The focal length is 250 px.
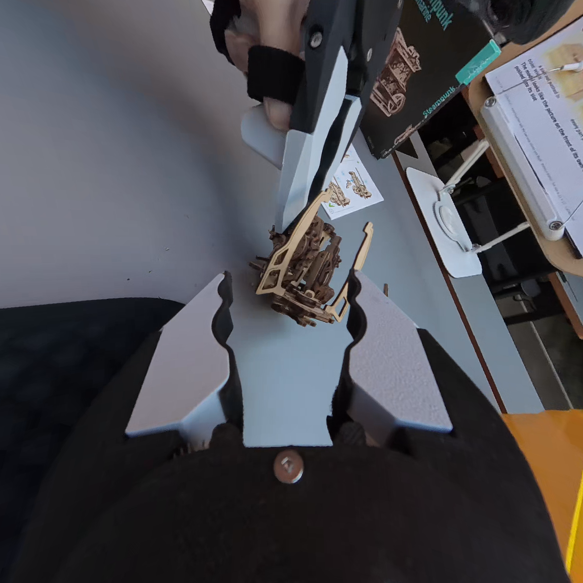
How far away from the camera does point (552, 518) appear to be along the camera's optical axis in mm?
171

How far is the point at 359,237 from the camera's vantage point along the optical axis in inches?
12.46

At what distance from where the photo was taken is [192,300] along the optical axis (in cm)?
10.6

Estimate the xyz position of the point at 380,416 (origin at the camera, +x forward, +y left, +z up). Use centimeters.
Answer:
(6.4, -2.3, -3.2)

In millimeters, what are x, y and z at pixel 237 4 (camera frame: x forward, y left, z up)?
(156, 34, 178)

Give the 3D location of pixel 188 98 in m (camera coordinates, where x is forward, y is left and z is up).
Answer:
(0.237, 0.097, 0.183)

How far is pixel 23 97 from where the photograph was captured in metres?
0.16

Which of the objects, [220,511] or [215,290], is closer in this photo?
[220,511]

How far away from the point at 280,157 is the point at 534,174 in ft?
1.17

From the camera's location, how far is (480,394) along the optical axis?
0.223 feet

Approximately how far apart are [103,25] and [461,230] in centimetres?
59.8

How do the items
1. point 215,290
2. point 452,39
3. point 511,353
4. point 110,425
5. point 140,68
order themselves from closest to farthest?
point 110,425, point 215,290, point 140,68, point 452,39, point 511,353

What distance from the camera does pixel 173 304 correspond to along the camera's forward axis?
156 millimetres

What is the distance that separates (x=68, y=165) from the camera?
16.3 cm

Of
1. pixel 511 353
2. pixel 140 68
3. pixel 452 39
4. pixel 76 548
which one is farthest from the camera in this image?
pixel 511 353

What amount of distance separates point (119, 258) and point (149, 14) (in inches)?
10.35

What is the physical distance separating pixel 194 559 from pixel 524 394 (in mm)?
595

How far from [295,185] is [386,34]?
109mm

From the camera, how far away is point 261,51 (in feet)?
0.43

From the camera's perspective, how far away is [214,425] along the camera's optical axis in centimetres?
7.0

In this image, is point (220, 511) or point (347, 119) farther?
point (347, 119)

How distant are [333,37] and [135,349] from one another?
18.1 cm
